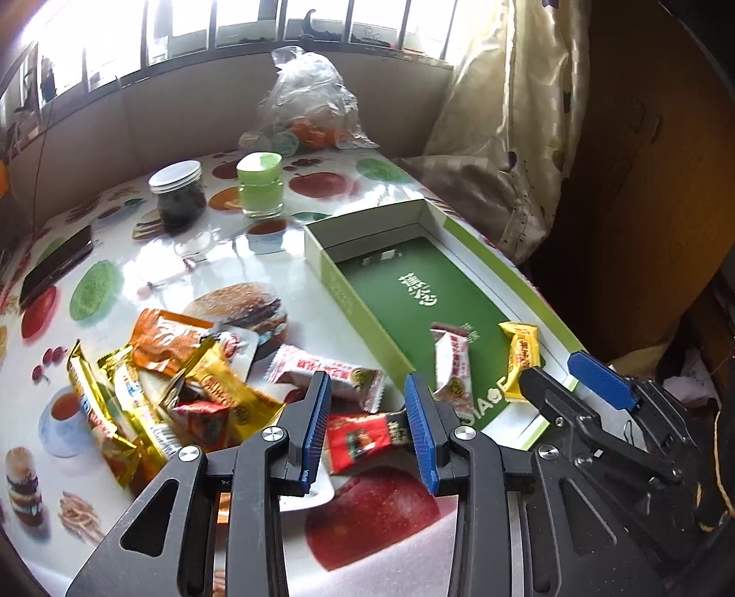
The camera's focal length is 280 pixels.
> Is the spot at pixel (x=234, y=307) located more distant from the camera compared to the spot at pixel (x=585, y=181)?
no
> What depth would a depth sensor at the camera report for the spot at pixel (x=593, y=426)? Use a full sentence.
The photo places the spot at pixel (x=593, y=426) at a depth of 3.2in.
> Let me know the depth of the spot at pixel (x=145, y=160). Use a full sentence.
The spot at pixel (x=145, y=160) sits 14.7in from the camera.
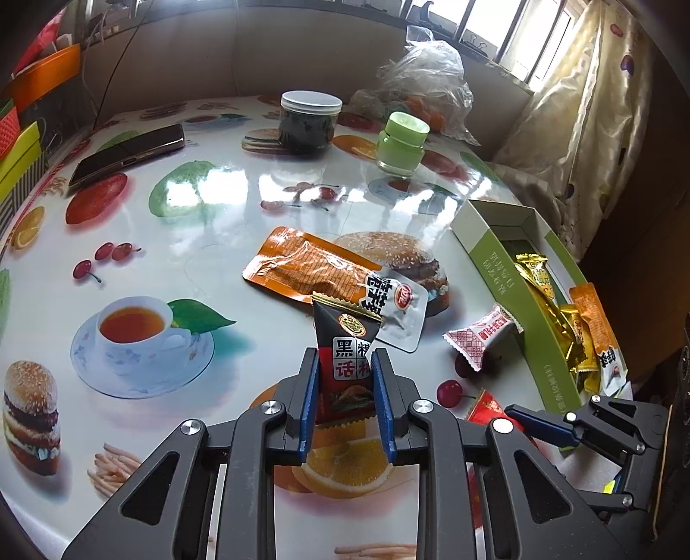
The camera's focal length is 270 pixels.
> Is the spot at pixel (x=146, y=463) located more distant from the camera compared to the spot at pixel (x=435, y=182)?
no
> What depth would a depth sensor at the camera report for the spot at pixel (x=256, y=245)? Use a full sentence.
The photo places the spot at pixel (x=256, y=245) at a depth of 7.1in.
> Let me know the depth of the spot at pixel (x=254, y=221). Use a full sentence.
The spot at pixel (x=254, y=221) sits 7.6in from the camera.
